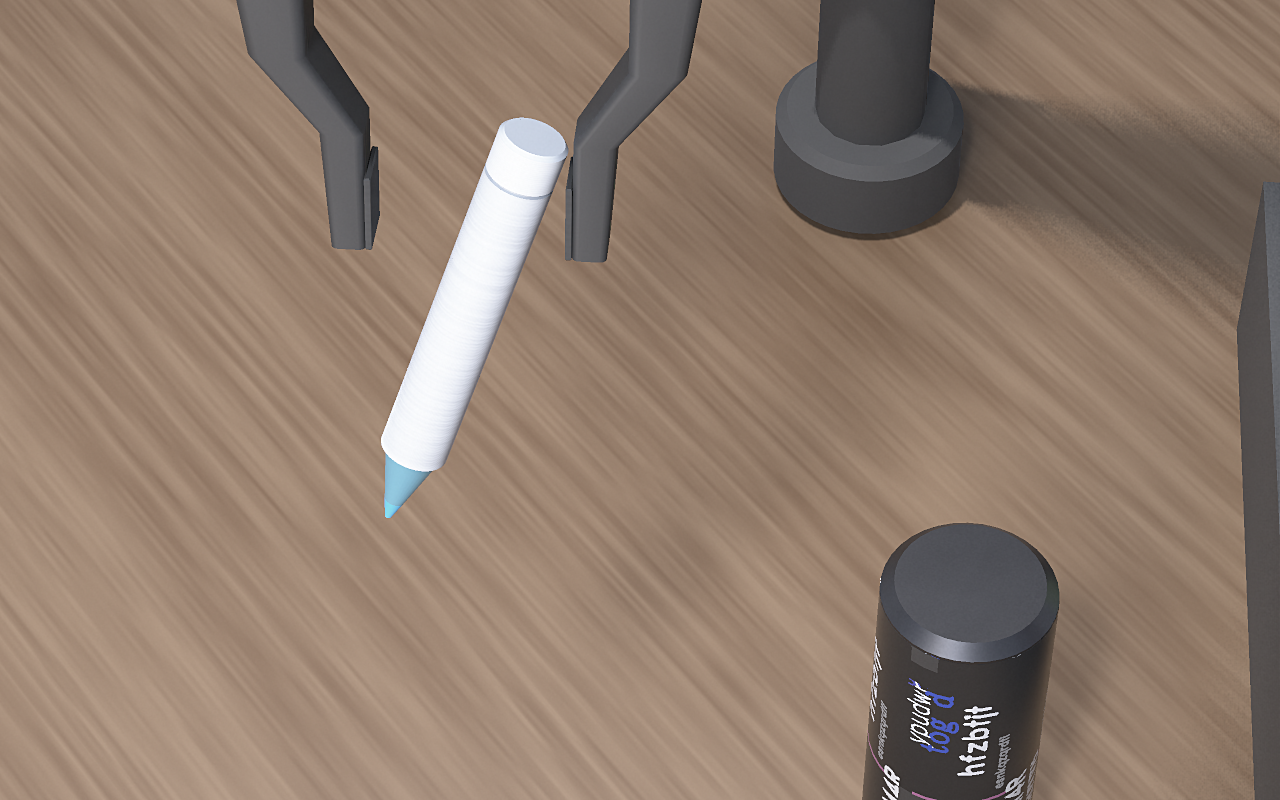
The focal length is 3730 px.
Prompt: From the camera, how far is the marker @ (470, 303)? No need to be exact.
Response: 3 feet

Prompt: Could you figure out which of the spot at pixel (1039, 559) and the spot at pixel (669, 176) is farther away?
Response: the spot at pixel (669, 176)

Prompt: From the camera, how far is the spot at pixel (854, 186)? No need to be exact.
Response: 4 feet

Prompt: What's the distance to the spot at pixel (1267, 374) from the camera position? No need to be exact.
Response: 4 feet

